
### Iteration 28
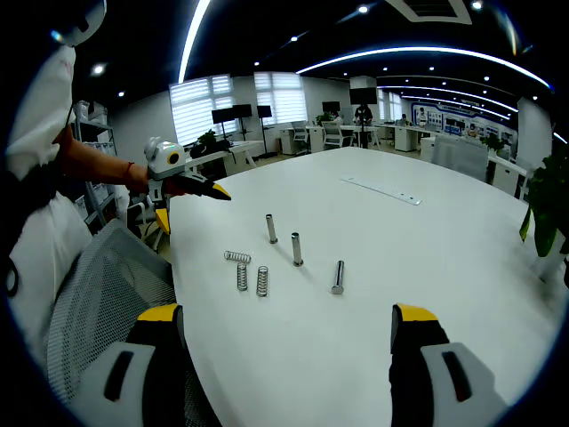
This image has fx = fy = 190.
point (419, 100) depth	526 cm.
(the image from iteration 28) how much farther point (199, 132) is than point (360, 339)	367 cm.

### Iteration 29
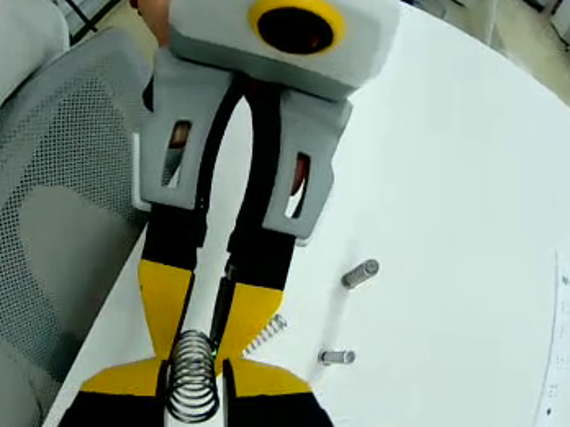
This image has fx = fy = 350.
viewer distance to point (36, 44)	20 cm.
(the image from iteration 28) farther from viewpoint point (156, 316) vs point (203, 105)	Point (203, 105).
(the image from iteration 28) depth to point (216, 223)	47 cm.

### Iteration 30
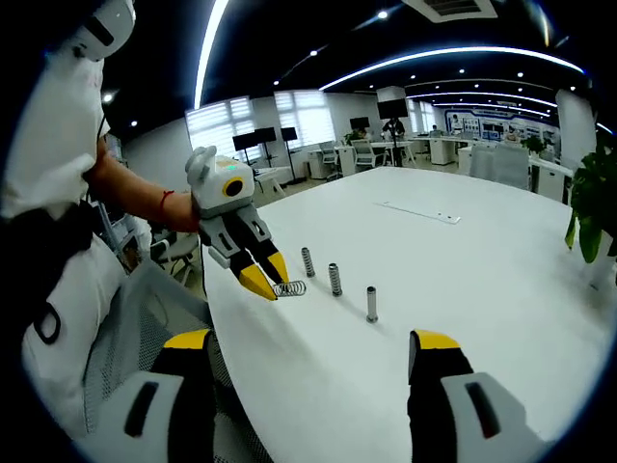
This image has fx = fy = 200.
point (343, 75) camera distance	379 cm.
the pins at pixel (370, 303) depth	25 cm.
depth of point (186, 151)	360 cm.
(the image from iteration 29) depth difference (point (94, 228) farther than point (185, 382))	21 cm.

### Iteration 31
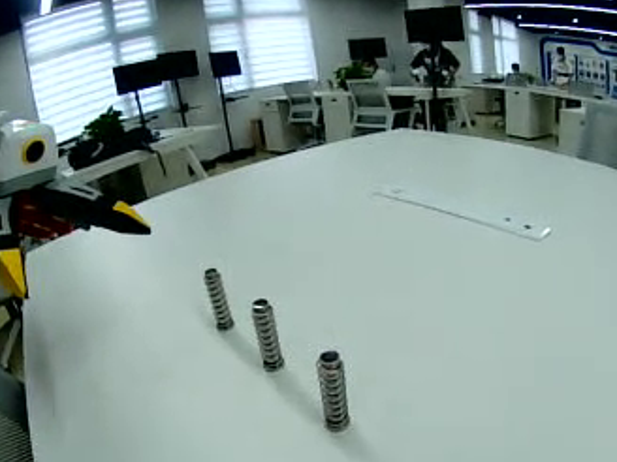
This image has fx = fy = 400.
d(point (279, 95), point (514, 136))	335 cm.
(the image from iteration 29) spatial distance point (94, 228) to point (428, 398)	40 cm.
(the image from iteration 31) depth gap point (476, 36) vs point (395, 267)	586 cm.
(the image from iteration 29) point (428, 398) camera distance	32 cm.
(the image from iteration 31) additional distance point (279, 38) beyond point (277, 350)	489 cm.
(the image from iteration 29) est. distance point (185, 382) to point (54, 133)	26 cm.
